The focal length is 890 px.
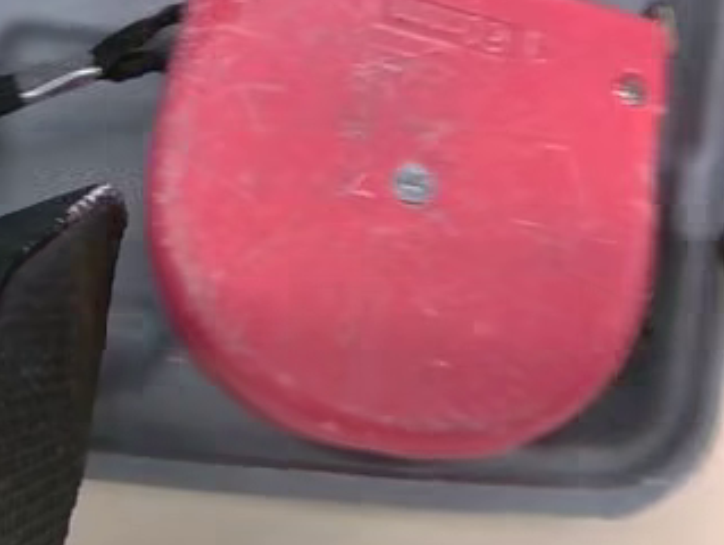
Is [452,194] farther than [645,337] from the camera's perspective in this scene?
No

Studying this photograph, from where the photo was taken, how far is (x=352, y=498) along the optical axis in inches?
4.33

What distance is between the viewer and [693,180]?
0.113 metres

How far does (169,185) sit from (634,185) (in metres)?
0.052

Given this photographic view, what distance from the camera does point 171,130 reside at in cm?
9.1

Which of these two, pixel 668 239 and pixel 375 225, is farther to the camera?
pixel 668 239

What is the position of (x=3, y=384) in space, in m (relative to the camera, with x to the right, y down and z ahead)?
(-0.027, 0.008, 0.069)

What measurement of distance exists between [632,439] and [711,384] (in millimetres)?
13

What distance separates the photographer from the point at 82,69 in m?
0.107

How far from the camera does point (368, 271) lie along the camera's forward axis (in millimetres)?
93

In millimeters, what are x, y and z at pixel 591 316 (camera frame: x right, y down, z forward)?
(26, 5, 100)

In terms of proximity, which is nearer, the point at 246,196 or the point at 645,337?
the point at 246,196

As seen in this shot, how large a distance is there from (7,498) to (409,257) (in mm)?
44

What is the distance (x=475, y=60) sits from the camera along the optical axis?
0.097 m

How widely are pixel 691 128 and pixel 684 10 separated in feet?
0.057

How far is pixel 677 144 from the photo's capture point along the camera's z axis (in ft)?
0.377

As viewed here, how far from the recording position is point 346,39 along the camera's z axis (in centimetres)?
9.5

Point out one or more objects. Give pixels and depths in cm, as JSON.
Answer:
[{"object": "red tape measure", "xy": [407, 191], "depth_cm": 9.4}]
